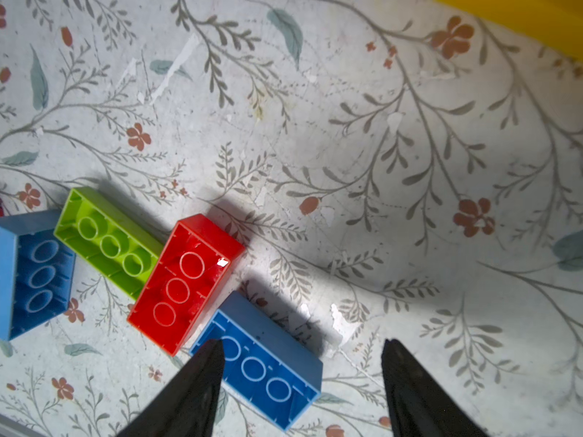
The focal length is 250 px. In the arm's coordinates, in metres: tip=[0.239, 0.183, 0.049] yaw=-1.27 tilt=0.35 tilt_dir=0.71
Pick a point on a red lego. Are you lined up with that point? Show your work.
Red lego: pixel (193, 269)
Going straight down, the gripper lands at: (318, 299)
Gap right in the image ≈ -0.061 m
Gap up in the image ≈ 0.020 m
Image right, in the arm's axes = (cos(yaw), sin(yaw)) = (cos(-1.27), sin(-1.27)) = (0.296, -0.955)
Image up, in the arm's axes = (-sin(yaw), cos(yaw)) = (0.955, 0.296)
Move = gap right × image right + gap up × image up = -0.061 × (0.296, -0.955) + 0.020 × (0.955, 0.296) = (0.001, 0.064) m
Goal = tip + move = (0.239, 0.183) + (0.001, 0.064) = (0.240, 0.247) m
Length of the move = √(0.001² + 0.064²) = 0.064 m
Lined up (within 0.02 m)? 0.064 ≥ 0.02, so no
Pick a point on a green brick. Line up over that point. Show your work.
Green brick: pixel (96, 229)
Going straight down, the gripper lands at: (318, 299)
Gap right in the image ≈ -0.124 m
Gap up in the image ≈ 0.034 m
Image right, in the arm's axes = (cos(yaw), sin(yaw)) = (cos(-1.27), sin(-1.27)) = (0.296, -0.955)
Image up, in the arm's axes = (-sin(yaw), cos(yaw)) = (0.955, 0.296)
Move = gap right × image right + gap up × image up = -0.124 × (0.296, -0.955) + 0.034 × (0.955, 0.296) = (-0.004, 0.128) m
Goal = tip + move = (0.239, 0.183) + (-0.004, 0.128) = (0.235, 0.311) m
Length of the move = √((-0.004)² + 0.128²) = 0.128 m
Lined up before moving (within 0.02 m)? 0.128 ≥ 0.02, so no
